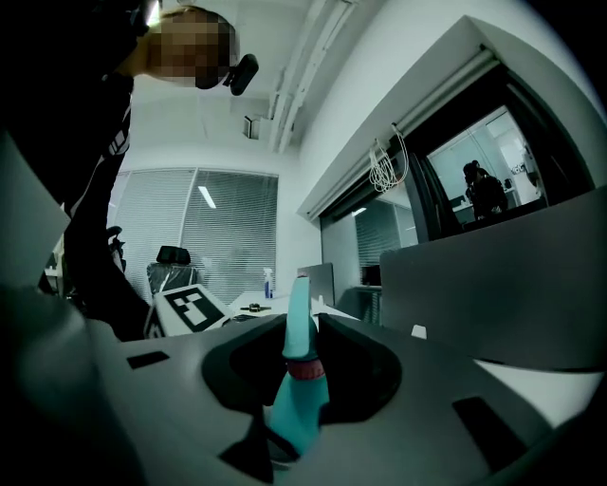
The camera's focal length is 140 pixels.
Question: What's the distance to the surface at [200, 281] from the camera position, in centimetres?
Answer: The depth is 137.2 centimetres.

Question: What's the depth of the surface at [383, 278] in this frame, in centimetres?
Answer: Looks like 39.1 centimetres.

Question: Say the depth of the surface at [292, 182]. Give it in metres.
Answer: 1.946 metres or so.

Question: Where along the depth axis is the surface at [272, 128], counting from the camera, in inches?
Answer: It's 60.8 inches away.

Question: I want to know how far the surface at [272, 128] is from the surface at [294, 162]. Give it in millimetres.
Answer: Best guess: 593 millimetres.

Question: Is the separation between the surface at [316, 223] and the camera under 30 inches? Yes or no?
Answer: No.

